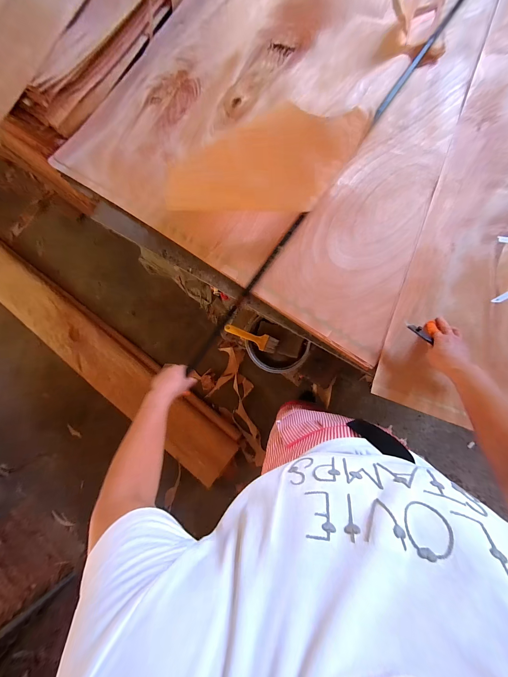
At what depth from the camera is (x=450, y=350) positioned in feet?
1.677

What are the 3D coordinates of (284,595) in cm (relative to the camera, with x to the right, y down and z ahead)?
(2.1, 18.1, 17.9)

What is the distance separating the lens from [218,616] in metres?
0.174

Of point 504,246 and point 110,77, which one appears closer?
point 504,246

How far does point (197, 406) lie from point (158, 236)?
0.949 meters

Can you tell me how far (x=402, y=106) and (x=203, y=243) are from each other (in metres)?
0.656

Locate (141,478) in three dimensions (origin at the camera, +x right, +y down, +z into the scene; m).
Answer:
(-0.173, 0.217, 0.393)

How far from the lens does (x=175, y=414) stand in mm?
1422

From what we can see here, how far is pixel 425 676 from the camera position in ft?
0.458

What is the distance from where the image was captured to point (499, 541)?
7.97 inches

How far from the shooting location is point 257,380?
136.0 cm

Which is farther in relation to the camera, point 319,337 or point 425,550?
point 319,337

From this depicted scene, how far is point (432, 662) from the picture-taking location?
0.145 metres

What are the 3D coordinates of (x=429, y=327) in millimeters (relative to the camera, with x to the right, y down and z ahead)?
(398, -25, 575)

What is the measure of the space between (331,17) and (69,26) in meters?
0.865

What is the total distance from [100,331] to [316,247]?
1.401 metres

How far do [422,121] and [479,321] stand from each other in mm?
547

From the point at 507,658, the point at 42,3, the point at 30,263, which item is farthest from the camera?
the point at 30,263

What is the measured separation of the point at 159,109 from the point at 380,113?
71.0 cm

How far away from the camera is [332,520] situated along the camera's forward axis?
8.84 inches

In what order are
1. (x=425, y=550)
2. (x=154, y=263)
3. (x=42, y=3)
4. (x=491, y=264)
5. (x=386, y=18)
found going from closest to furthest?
1. (x=425, y=550)
2. (x=491, y=264)
3. (x=386, y=18)
4. (x=42, y=3)
5. (x=154, y=263)

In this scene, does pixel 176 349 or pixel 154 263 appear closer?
pixel 154 263

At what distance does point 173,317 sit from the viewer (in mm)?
1812
